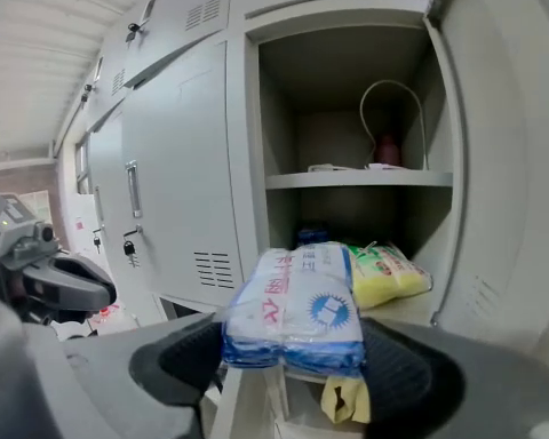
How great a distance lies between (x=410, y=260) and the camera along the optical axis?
0.37m

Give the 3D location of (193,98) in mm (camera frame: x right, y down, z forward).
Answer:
(-121, -181, 222)

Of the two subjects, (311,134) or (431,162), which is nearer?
(431,162)

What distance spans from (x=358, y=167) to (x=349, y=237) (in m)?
0.24

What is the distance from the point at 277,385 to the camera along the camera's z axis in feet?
0.98

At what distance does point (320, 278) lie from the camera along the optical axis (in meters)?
0.10

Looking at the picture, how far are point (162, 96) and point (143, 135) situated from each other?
7.8 cm

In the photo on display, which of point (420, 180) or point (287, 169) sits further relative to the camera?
point (287, 169)

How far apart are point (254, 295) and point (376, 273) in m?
0.24

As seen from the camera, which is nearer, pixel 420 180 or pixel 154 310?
pixel 420 180

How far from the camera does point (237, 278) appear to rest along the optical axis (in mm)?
254

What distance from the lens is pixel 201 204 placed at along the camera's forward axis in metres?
0.25

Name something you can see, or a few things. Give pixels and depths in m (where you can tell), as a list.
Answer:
- white cable (363, 108)
- yellow packet (388, 269): 0.255 m
- blue-and-white plastic packet (293, 308): 0.086 m

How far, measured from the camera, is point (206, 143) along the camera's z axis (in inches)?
9.00

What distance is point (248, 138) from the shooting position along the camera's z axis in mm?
209

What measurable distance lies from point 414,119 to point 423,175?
24.1cm

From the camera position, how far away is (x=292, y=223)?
50.4 cm

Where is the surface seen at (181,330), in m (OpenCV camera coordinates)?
(-0.041, 0.048, 0.062)
